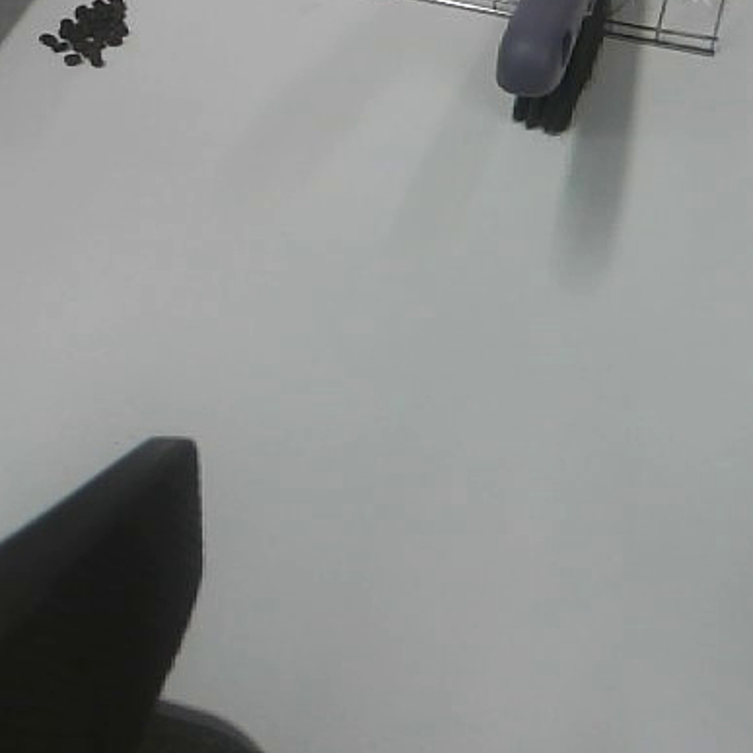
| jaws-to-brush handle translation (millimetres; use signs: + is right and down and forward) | +23, -11, +297 |
